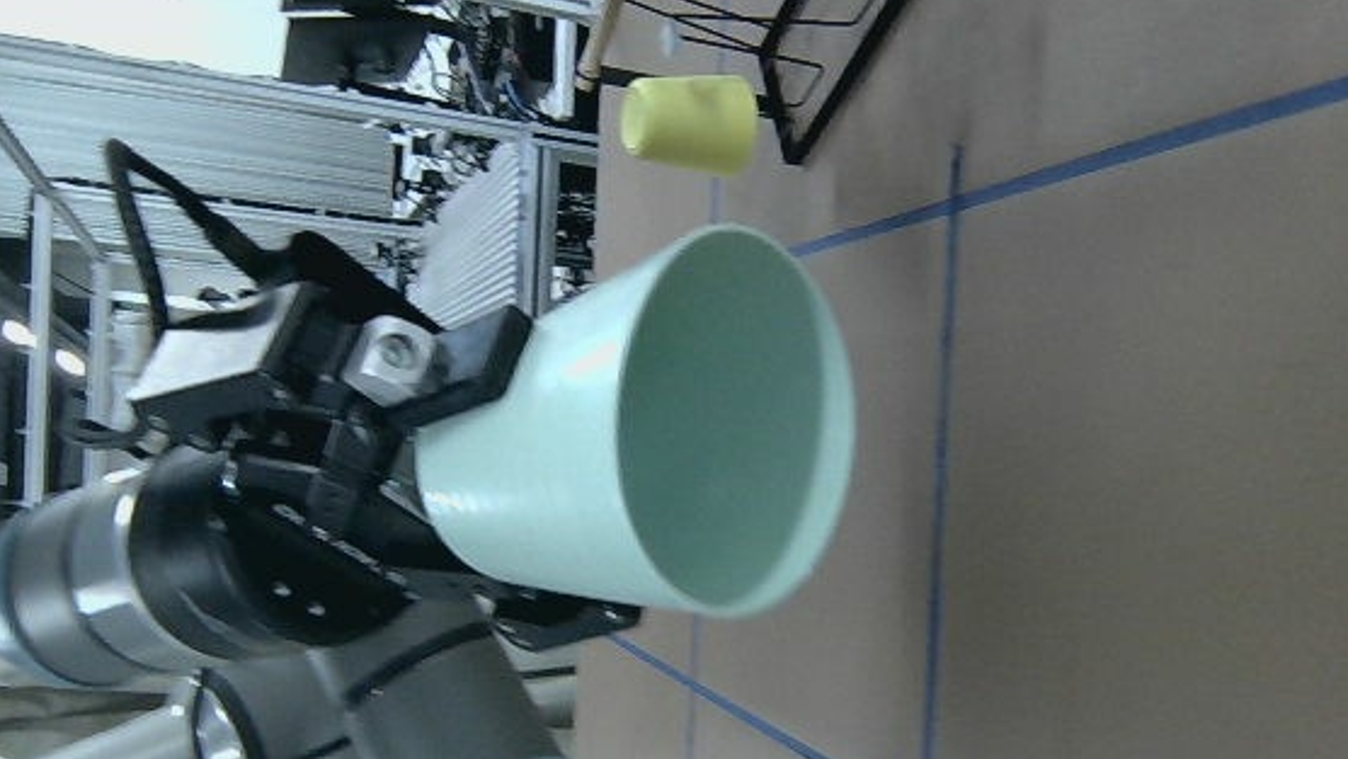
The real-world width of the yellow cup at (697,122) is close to 2.4 inches.
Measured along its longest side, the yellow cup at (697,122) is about 4.0 inches.
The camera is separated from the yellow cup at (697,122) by 32.3 inches.
